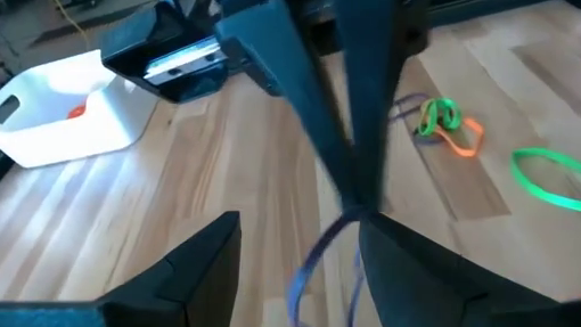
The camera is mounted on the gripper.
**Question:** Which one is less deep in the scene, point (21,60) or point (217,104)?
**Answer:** point (217,104)

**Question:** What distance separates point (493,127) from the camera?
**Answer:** 12.8 inches

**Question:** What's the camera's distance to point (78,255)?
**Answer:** 12.7 inches

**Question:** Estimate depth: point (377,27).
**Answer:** 4.6 inches

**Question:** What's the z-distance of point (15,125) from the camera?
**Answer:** 18.5 inches

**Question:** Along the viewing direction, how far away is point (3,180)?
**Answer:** 17.8 inches

